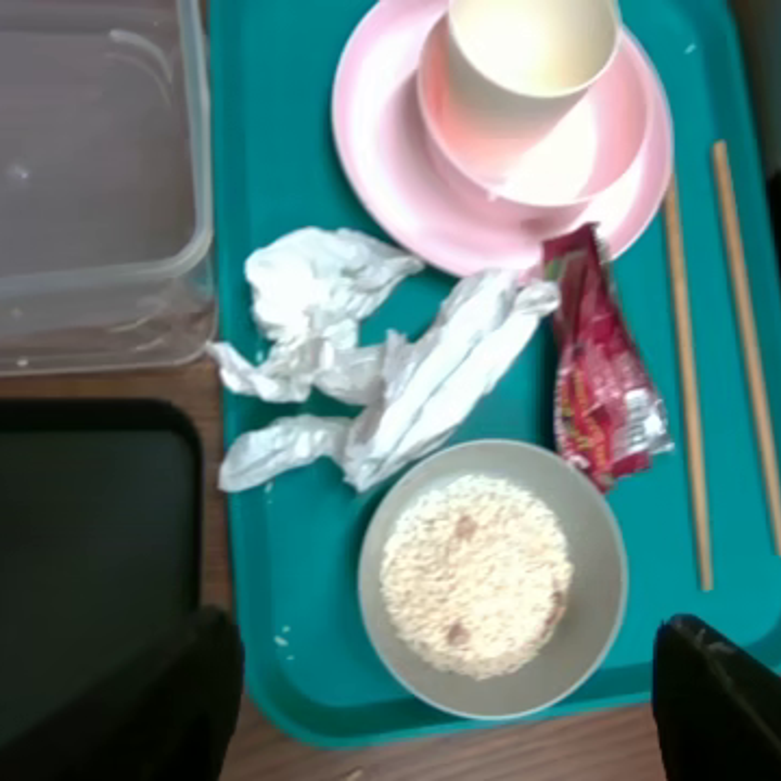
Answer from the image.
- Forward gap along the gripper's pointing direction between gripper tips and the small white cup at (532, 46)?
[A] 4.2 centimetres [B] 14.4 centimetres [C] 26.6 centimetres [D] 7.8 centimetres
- C
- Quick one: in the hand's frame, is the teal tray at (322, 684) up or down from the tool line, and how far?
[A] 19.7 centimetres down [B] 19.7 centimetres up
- A
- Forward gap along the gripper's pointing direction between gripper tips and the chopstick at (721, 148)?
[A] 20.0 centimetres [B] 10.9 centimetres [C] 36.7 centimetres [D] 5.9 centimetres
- C
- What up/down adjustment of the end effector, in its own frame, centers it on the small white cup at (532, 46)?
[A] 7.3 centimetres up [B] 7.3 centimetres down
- A
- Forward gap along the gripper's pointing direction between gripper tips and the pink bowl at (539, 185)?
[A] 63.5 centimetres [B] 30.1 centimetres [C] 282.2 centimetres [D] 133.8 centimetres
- B
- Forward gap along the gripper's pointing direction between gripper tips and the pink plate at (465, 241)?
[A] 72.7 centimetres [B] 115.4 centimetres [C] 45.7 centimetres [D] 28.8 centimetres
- D
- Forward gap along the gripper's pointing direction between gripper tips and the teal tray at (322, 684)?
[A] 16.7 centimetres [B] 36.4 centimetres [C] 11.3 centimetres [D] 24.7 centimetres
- A
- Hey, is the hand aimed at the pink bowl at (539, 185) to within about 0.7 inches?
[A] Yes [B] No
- B
